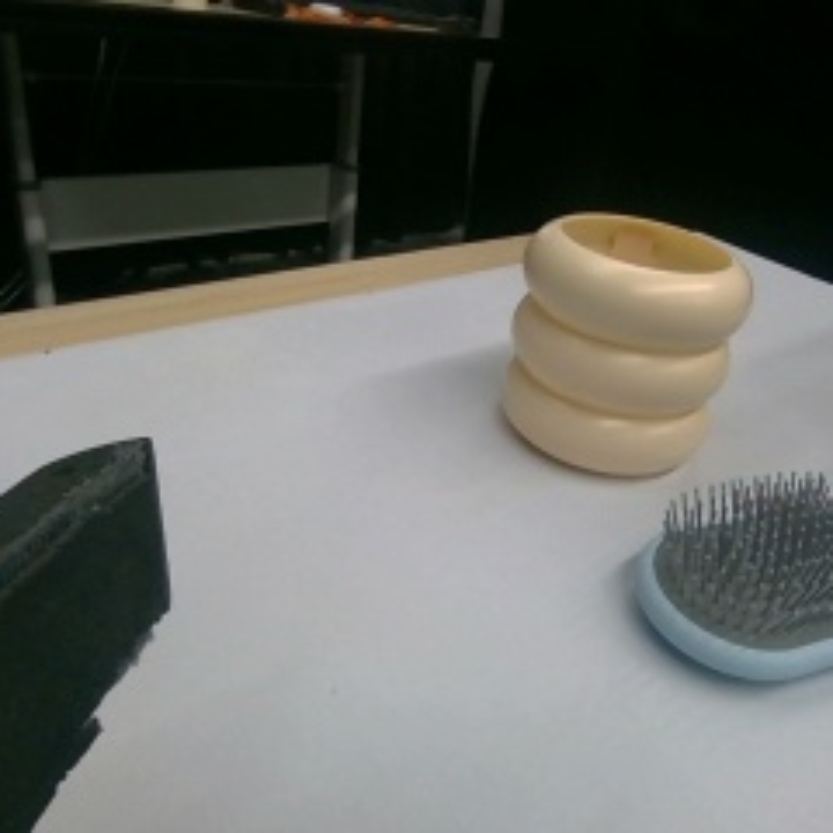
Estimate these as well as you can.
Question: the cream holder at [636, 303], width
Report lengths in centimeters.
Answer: 9.5 centimeters

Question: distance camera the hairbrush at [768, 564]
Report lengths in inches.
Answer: 10.7 inches

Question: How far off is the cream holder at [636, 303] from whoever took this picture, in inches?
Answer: 11.9 inches

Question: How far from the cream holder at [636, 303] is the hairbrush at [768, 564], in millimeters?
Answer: 111 millimeters

